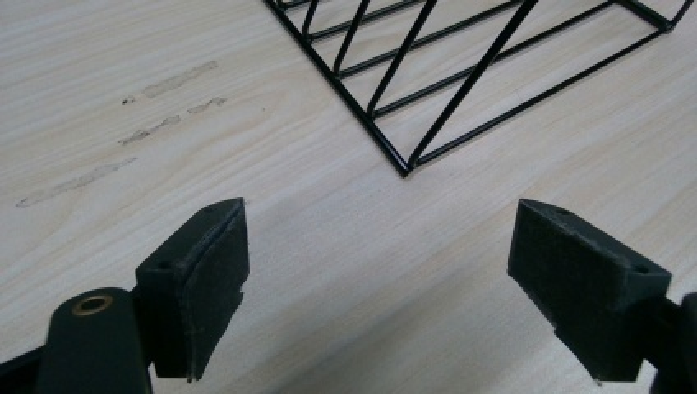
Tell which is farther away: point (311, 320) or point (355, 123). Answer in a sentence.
Point (355, 123) is the more distant one.
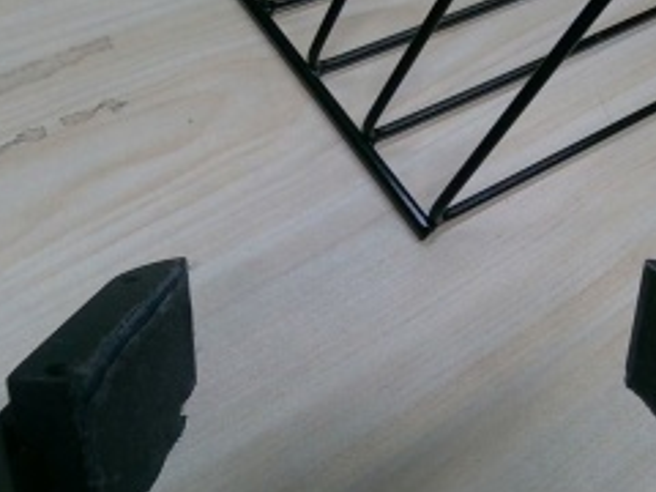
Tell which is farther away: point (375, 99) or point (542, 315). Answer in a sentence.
Point (375, 99) is the more distant one.
